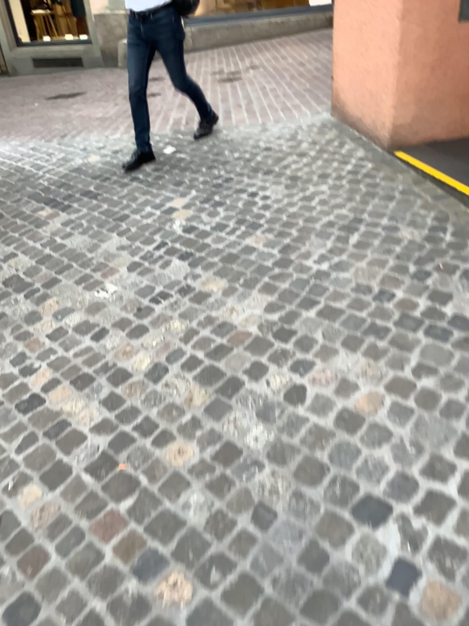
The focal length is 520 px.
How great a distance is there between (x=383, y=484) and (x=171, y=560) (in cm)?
63

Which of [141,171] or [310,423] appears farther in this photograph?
[141,171]

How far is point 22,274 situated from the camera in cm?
275

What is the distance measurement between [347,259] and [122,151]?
89.1 inches

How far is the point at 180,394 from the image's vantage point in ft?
6.23

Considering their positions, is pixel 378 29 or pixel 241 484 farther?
pixel 378 29

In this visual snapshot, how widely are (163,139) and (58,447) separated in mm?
2811

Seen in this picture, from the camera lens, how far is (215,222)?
2834 mm

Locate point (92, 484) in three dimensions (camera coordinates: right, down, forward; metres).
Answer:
(-0.45, 0.56, 1.64)

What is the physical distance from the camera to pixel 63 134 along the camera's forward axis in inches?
175

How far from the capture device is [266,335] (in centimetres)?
207

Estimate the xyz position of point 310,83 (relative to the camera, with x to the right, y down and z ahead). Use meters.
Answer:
(0.70, -2.02, 4.68)

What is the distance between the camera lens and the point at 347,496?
1.48 meters

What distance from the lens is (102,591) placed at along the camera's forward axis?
1380mm

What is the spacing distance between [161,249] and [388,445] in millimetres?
1581

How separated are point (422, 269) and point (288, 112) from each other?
7.72 feet

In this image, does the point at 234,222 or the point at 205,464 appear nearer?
the point at 205,464

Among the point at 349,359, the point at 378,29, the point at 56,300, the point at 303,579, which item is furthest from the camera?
the point at 378,29

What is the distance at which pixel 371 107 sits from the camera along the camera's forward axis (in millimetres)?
3434

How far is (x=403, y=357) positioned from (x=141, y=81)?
288 cm

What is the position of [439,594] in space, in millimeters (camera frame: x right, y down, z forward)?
(496, 692, 1244)

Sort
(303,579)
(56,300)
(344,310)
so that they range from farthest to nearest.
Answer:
(56,300)
(344,310)
(303,579)

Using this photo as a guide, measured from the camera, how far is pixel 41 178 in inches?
147
